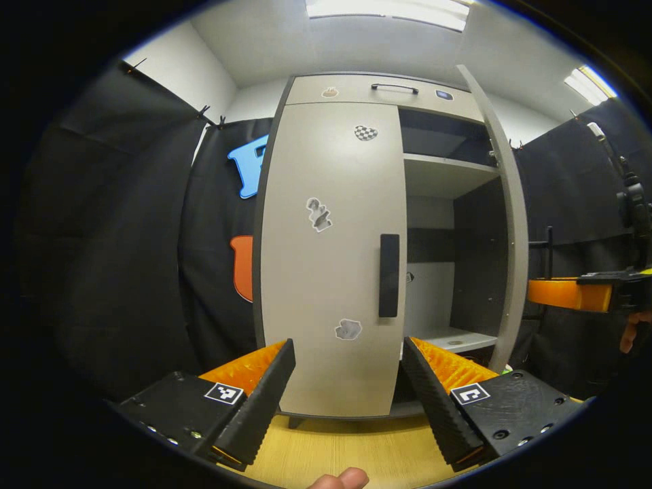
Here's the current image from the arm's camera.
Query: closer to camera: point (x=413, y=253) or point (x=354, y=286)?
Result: point (x=354, y=286)
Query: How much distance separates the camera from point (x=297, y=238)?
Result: 0.355 m
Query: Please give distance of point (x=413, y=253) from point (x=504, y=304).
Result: 0.339 m
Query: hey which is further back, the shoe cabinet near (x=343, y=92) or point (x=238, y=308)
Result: point (x=238, y=308)
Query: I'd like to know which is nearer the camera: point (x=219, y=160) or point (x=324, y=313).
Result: point (x=324, y=313)
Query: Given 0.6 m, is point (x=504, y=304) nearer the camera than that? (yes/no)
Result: yes
